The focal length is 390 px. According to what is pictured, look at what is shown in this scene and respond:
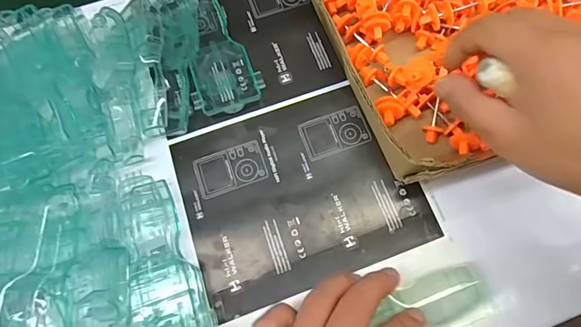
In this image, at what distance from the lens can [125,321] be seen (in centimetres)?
24.3

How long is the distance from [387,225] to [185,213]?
158 mm

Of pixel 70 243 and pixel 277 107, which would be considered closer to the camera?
pixel 70 243

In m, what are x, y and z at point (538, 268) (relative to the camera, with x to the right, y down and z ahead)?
(0.184, 0.077, 0.292)

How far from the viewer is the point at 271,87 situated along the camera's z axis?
0.344m

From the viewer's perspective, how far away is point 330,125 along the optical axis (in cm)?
33.2

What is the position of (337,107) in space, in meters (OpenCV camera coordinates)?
(0.040, -0.049, 0.336)

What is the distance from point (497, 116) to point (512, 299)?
149 millimetres

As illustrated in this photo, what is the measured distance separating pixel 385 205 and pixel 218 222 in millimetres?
131

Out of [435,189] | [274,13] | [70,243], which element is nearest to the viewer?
[70,243]

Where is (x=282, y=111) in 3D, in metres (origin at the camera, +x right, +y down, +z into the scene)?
(-0.006, -0.046, 0.338)

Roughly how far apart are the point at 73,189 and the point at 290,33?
219mm

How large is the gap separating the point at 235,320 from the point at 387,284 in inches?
4.41

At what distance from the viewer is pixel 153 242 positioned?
30.6 cm

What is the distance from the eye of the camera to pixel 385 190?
0.313m

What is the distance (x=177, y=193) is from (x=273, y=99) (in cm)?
11.1

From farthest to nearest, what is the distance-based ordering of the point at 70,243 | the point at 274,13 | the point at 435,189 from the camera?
1. the point at 274,13
2. the point at 435,189
3. the point at 70,243

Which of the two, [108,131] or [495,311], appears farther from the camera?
[108,131]

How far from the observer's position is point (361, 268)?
0.978ft

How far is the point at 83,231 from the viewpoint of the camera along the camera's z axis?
0.947ft

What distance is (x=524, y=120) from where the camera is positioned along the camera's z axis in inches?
8.02

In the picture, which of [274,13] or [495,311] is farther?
[274,13]

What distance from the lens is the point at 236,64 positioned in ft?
1.162
